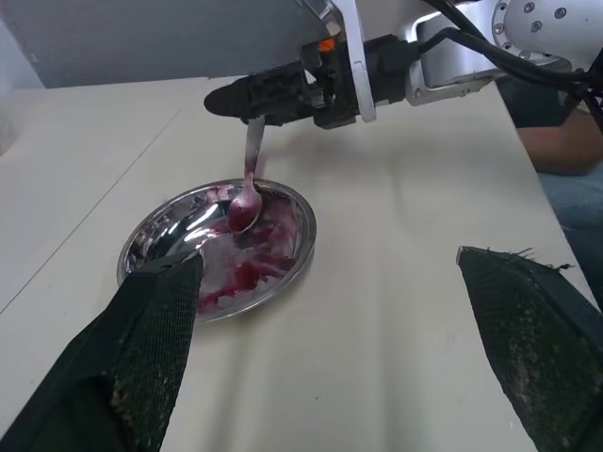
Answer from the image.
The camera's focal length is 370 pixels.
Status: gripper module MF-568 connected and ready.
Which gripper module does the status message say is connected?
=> MF-568
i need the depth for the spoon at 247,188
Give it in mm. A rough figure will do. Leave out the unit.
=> 299
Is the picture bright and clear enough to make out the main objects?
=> Yes, it's lit well enough and fairly clear.
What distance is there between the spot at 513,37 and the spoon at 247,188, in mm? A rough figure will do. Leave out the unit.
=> 206
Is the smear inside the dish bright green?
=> No, it's dark red or pinkish.
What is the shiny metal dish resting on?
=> The dish is resting on a white tabletop.
